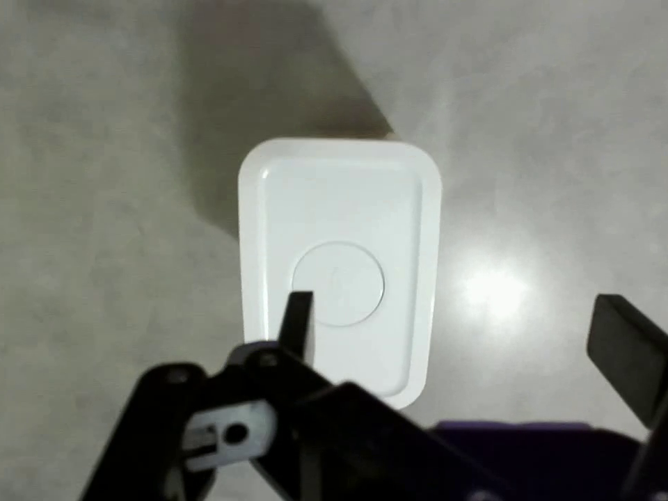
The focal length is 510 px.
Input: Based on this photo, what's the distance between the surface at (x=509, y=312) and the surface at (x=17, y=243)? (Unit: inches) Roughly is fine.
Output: approximately 17 inches
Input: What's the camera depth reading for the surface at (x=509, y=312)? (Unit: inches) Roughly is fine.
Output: approximately 18 inches
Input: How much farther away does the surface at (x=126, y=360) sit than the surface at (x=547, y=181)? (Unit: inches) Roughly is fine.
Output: approximately 3 inches
